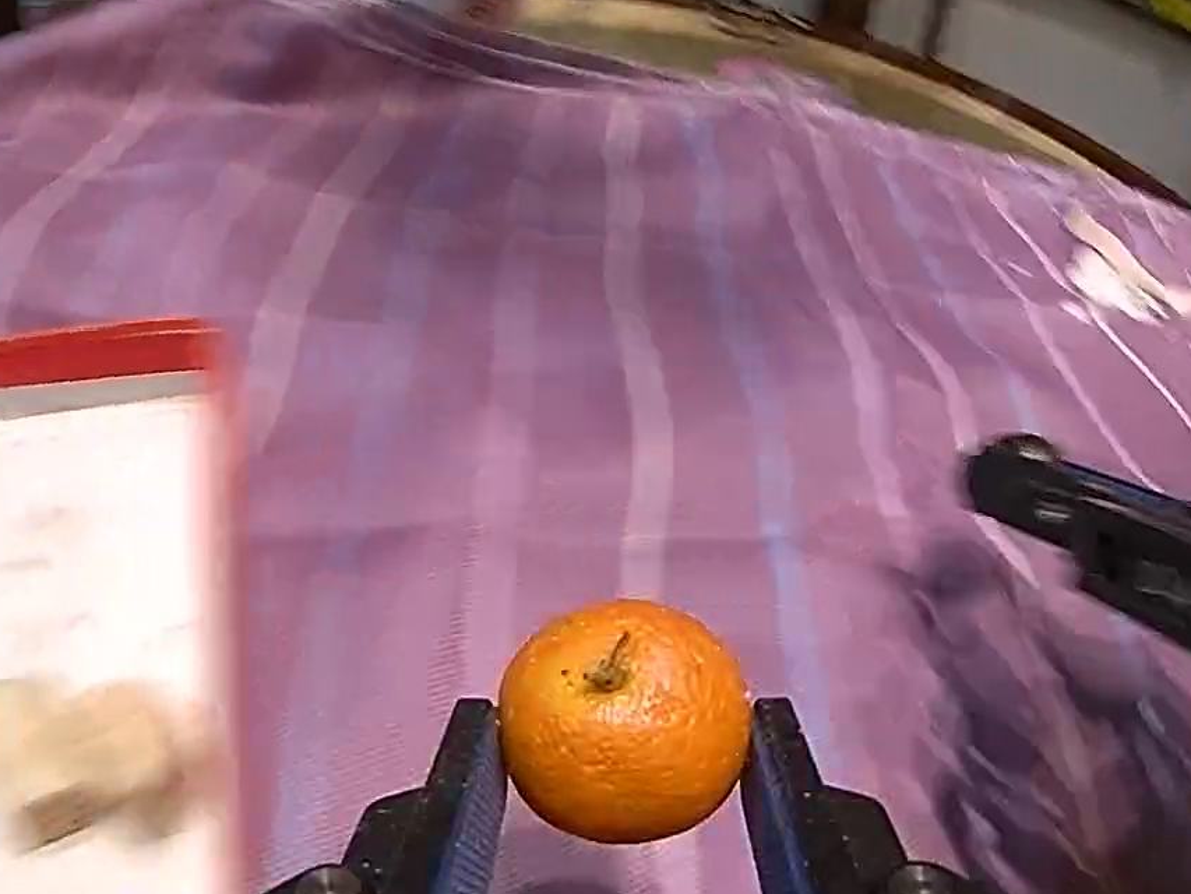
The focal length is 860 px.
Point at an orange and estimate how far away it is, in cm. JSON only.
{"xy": [624, 711], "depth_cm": 10.3}
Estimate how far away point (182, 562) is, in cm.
21.7
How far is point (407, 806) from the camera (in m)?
0.093
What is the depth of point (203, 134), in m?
0.350
